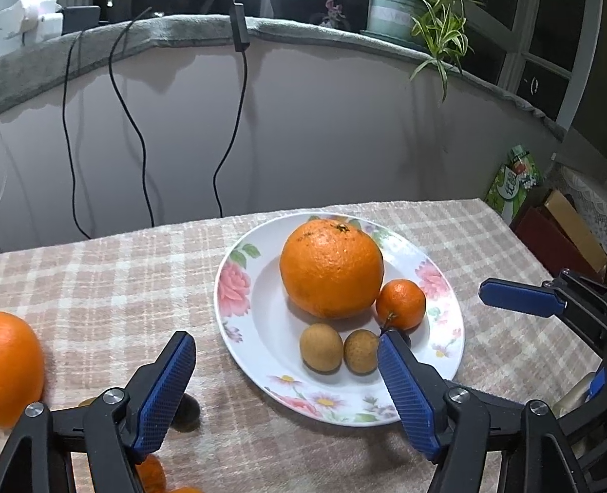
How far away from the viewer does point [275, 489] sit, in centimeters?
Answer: Approximately 12.5 cm
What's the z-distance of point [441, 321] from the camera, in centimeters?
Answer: Approximately 20.5 cm
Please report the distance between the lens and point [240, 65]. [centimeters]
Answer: Approximately 34.6 cm
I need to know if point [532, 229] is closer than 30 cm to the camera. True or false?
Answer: False
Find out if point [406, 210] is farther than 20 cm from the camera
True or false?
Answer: True
